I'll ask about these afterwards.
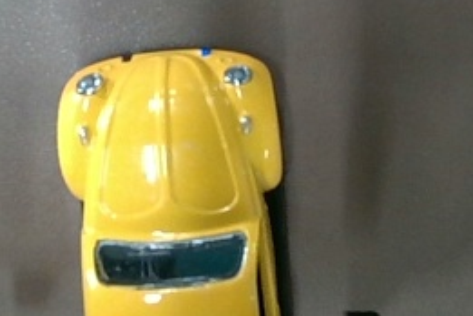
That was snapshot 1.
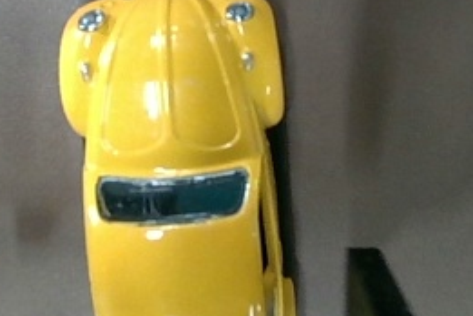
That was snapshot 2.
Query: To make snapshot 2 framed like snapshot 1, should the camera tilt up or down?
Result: Up.
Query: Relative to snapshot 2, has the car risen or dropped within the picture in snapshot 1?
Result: Dropped.
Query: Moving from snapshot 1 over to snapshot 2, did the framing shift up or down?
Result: Down.
